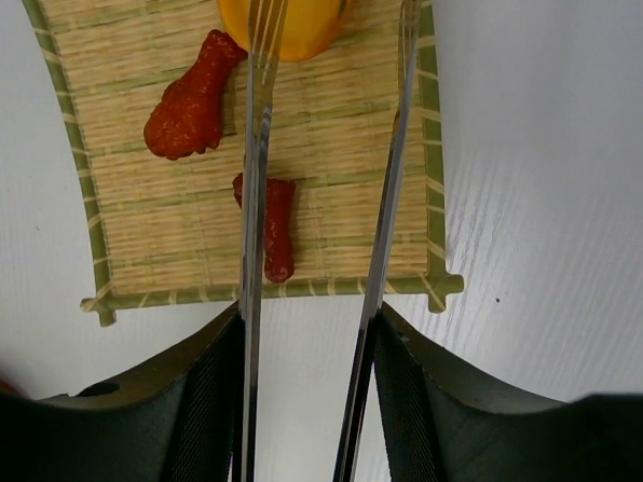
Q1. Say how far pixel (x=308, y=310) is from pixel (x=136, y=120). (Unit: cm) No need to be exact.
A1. 15 cm

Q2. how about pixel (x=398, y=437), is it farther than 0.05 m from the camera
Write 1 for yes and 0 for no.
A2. 1

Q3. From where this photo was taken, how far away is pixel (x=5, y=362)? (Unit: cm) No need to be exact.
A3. 32 cm

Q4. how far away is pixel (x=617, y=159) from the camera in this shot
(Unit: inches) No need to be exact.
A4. 8 in

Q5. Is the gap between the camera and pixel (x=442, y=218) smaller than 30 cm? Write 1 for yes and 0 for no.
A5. 1

